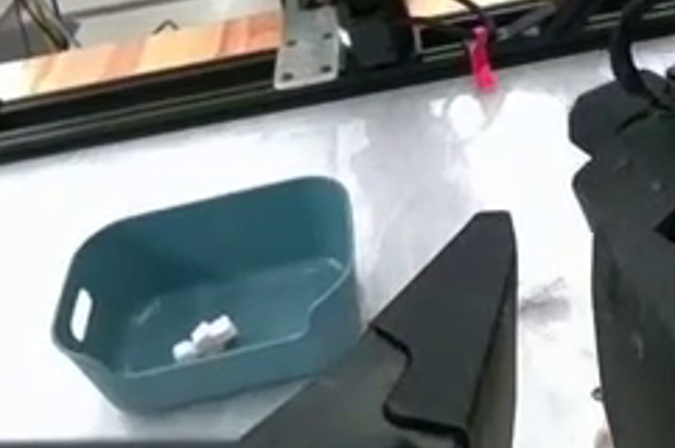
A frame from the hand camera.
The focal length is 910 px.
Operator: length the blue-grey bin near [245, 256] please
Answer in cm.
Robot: 16.0 cm
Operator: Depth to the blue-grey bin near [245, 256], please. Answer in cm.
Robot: 53.0 cm
